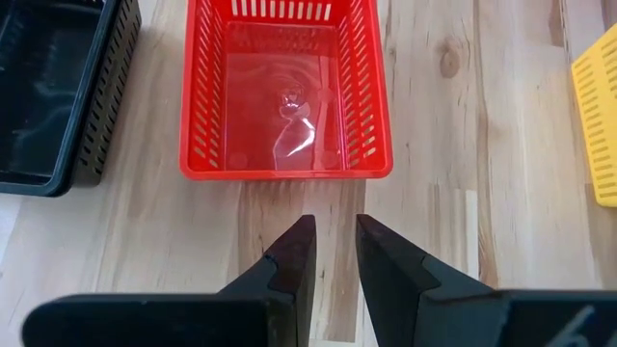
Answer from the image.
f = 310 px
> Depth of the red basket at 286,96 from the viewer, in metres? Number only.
0.234
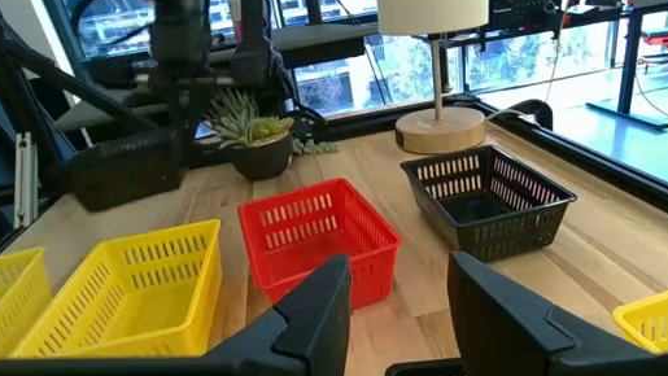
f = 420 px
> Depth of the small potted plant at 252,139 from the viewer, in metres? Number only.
0.612
